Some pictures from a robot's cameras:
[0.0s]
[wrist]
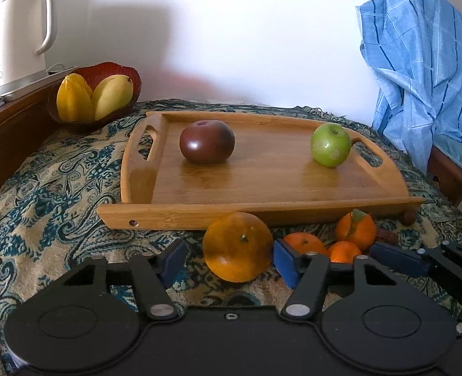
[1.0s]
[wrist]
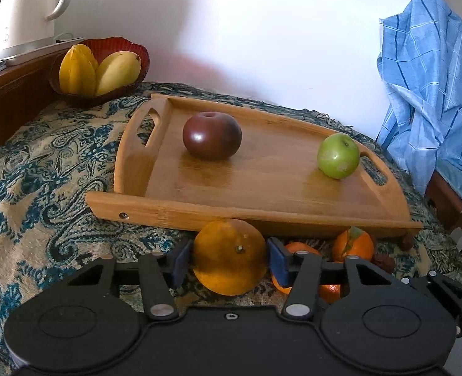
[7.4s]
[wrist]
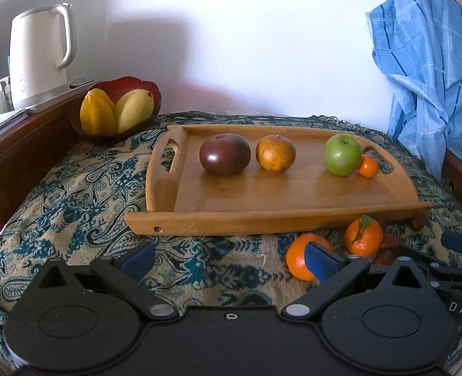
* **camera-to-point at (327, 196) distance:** 274 mm.
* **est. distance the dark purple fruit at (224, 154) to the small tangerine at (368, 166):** 212 mm.
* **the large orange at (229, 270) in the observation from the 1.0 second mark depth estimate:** 128 mm.
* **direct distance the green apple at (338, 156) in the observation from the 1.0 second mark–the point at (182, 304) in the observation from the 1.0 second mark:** 239 mm.
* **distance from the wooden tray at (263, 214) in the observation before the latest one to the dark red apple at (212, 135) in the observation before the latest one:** 103 mm.
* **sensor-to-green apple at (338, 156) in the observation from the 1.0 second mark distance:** 265 mm.
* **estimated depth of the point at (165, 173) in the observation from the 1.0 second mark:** 225 mm.
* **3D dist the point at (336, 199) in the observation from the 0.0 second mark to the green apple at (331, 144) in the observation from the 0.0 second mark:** 73 mm.
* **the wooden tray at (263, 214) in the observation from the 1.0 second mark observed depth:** 183 mm.
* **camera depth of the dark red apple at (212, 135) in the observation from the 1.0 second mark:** 236 mm.
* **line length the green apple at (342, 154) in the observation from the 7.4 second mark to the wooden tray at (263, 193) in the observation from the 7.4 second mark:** 124 mm.
